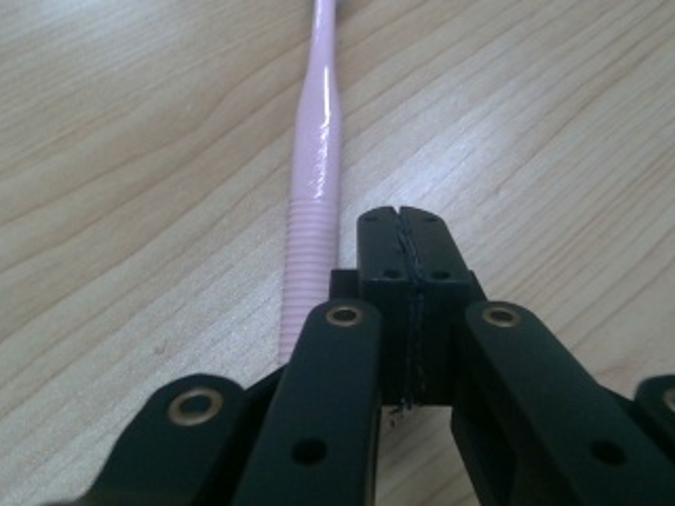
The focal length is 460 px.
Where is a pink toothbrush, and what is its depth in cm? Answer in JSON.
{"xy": [313, 226], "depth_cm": 12.0}
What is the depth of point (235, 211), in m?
0.12
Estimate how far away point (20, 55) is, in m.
0.14
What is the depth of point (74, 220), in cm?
12.0
